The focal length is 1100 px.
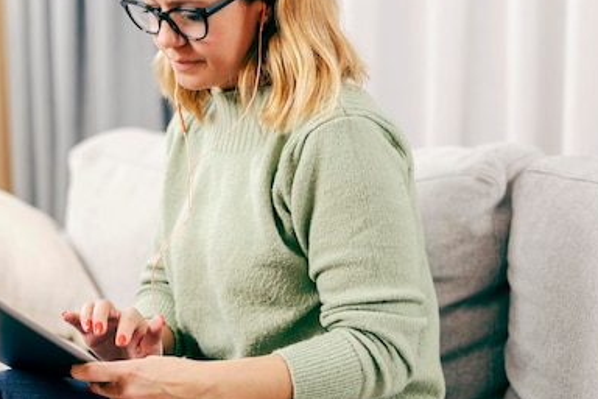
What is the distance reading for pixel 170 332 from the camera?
1.47 m

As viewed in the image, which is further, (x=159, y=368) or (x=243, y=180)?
(x=243, y=180)

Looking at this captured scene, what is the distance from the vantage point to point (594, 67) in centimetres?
190

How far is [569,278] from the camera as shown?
4.74 ft

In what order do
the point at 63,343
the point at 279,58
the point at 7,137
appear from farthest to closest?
the point at 7,137 > the point at 279,58 > the point at 63,343

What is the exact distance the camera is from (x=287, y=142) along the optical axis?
4.19 ft

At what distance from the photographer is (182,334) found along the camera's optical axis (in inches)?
58.3

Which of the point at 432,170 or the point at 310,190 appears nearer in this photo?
the point at 310,190

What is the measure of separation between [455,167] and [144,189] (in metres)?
0.64

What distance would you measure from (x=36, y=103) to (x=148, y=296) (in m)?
1.36

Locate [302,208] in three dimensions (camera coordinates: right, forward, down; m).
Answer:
(0.00, 1.25, 0.01)

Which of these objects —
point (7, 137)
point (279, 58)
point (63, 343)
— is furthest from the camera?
point (7, 137)

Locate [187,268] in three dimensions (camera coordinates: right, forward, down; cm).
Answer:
(-14, 142, 9)

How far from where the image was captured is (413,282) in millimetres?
1205

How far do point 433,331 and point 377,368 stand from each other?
0.15 metres

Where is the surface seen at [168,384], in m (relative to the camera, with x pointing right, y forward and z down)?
(-0.13, 1.11, 0.19)

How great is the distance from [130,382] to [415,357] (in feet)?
1.03

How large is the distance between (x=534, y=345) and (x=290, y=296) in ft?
1.20

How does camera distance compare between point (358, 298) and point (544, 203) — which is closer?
point (358, 298)

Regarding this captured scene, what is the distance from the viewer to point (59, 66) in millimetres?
2702

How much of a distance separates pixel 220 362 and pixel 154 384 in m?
0.08

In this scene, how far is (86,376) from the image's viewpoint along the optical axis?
3.66ft

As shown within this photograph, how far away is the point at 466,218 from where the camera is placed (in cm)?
155
